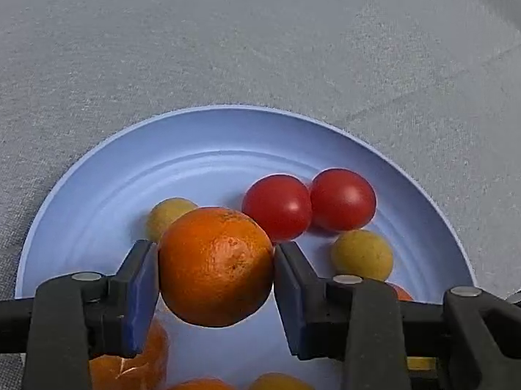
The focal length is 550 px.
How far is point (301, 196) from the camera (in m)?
0.245
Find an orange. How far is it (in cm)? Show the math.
Pixel: (215, 267)
Endpoints: (213, 206), (219, 327)
Size in the image = √((219 − 213)² + (327 − 206)²) = 121 px
Actual size ≈ 3.4 cm
Distance from the camera = focal length × actual size / size in the image = 550 × 3.4 / 121 = 15.5 cm
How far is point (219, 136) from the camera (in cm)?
27.1
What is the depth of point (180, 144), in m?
0.264
